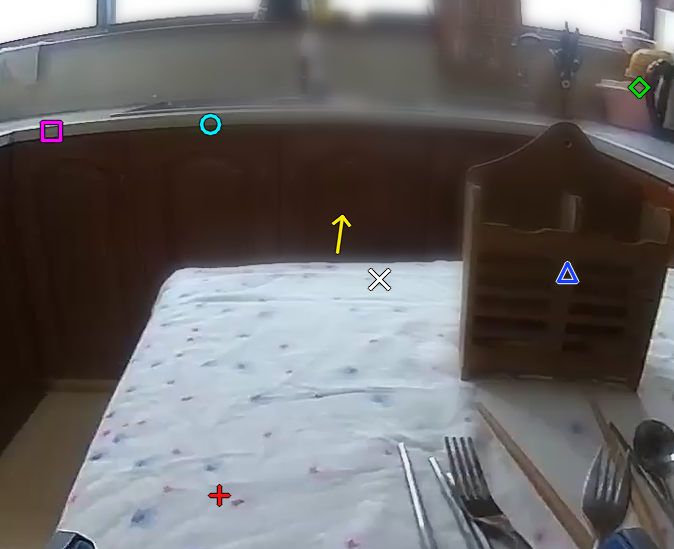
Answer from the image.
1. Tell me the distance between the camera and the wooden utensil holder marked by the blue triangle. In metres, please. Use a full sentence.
The depth of the wooden utensil holder marked by the blue triangle is 0.391 m.
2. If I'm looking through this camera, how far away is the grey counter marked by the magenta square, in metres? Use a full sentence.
Measured from the camera, the grey counter marked by the magenta square is 1.363 m away.
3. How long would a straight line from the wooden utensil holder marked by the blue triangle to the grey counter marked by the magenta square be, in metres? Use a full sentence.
The segment joining the wooden utensil holder marked by the blue triangle and the grey counter marked by the magenta square has a length of 1.355 m.
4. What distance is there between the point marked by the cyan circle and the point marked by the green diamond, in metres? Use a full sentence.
The Euclidean distance from the point marked by the cyan circle to the point marked by the green diamond measures 1.191 m.
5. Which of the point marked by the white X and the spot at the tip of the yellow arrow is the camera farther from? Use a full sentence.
Of the point marked by the white X and the spot at the tip of the yellow arrow, the one sitting further away is the spot at the tip of the yellow arrow.
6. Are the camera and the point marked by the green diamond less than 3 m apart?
Yes.
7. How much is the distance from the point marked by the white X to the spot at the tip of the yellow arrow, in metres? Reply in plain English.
Straight-line distance, the point marked by the white X to the spot at the tip of the yellow arrow: 0.852 m.
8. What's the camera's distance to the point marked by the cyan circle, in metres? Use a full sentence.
From the viewpoint of this photo, the point marked by the cyan circle is 1.364 m away.
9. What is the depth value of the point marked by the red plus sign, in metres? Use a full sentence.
The depth of the point marked by the red plus sign is 0.303 m.
